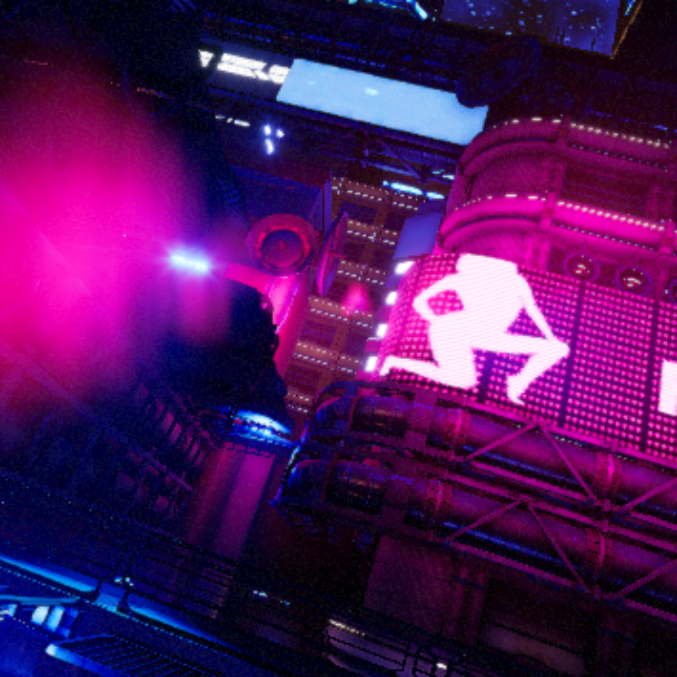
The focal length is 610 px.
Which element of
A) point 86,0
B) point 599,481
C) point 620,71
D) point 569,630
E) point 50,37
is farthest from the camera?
point 620,71

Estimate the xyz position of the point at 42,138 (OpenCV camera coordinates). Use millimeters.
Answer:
(-4877, -3328, 9703)

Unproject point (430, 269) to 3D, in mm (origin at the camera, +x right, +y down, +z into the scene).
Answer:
(3847, -3013, 25808)

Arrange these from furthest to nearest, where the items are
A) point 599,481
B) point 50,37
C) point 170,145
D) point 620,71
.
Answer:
point 620,71, point 599,481, point 170,145, point 50,37

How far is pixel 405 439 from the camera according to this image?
20.9 meters

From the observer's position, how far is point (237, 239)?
10.9 meters

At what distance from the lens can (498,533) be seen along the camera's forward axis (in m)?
19.5

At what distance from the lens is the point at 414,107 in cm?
3738

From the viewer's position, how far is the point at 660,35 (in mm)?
57421

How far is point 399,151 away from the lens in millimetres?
38238

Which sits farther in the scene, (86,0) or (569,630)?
(569,630)

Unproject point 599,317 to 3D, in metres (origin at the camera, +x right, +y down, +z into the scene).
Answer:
(10.10, -0.92, 23.96)

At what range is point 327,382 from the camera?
5485 cm

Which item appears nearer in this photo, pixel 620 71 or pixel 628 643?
pixel 628 643

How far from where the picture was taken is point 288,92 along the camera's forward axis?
37793 mm

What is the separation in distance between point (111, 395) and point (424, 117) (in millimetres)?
27189

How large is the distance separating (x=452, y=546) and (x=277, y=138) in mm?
30158

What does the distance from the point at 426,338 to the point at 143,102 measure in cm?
1748

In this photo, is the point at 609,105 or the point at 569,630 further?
the point at 609,105

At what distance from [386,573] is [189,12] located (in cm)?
2126

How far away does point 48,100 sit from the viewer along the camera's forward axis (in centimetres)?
874

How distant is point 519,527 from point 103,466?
518 inches

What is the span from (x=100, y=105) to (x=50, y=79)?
732mm
